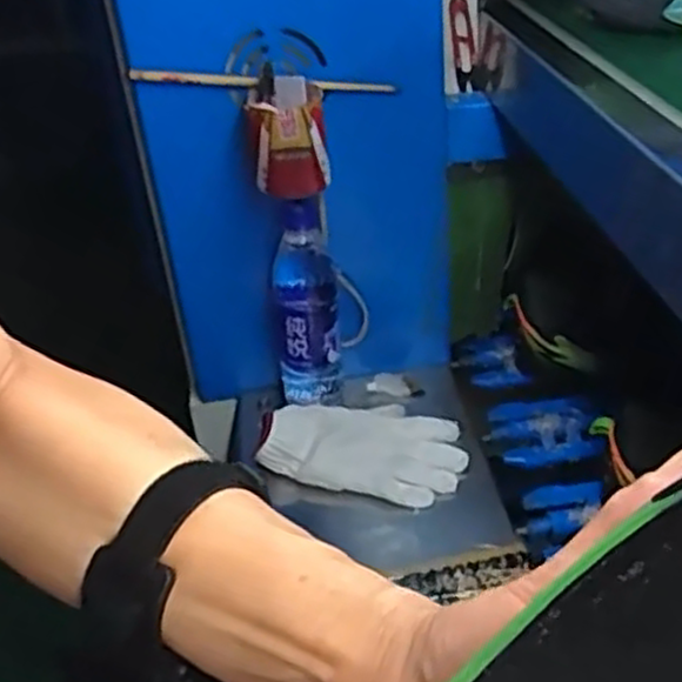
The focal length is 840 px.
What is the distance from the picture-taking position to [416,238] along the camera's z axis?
89.8cm

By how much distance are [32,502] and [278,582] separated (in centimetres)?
10.7

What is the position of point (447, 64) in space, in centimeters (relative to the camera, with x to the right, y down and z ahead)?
(10.7, -27.8, 82.5)

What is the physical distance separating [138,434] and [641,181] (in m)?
0.326

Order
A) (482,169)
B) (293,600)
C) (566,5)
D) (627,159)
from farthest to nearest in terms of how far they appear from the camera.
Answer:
(482,169) → (566,5) → (627,159) → (293,600)

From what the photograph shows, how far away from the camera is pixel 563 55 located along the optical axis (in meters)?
0.662

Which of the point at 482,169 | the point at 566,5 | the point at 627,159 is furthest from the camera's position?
the point at 482,169

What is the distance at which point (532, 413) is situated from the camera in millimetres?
909

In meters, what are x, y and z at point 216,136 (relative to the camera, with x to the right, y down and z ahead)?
(-0.111, -0.189, 0.794)

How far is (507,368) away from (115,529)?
2.374 ft

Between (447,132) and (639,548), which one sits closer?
(639,548)

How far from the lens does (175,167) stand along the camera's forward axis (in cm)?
82.4

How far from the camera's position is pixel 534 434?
87.7 cm

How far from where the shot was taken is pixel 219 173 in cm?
81.4

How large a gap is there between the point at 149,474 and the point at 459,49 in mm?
618

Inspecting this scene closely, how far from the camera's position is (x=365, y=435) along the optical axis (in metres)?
0.847

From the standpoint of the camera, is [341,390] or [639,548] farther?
[341,390]

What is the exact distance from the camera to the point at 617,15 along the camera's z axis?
702mm

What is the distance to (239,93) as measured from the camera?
2.513 ft

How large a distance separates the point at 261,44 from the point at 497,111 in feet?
0.747

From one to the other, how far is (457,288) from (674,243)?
0.462 metres

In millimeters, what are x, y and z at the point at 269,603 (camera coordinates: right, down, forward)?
(-22, 86, 286)

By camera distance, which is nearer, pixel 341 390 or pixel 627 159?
pixel 627 159
